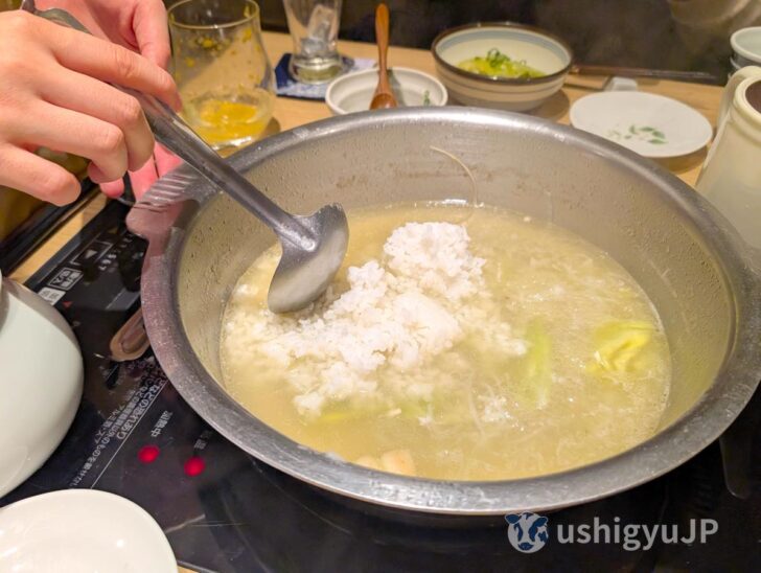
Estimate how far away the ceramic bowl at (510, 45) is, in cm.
55.8
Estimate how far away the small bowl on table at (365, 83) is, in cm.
55.6
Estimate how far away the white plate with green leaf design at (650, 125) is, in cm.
52.4
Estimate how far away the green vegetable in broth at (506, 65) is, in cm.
57.1
